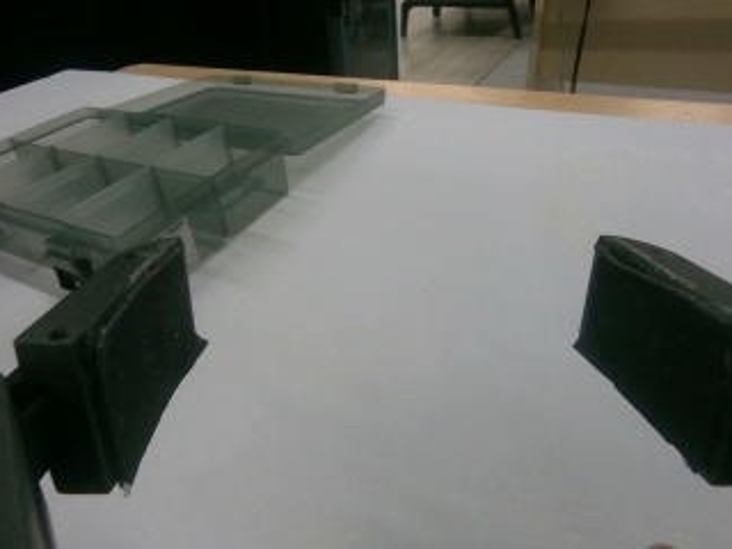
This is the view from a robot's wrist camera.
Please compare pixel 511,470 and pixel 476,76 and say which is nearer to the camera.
Pixel 511,470.
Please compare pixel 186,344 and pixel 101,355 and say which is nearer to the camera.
Pixel 101,355.
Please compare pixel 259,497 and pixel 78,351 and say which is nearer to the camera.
Pixel 78,351.
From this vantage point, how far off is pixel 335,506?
15.9 cm.
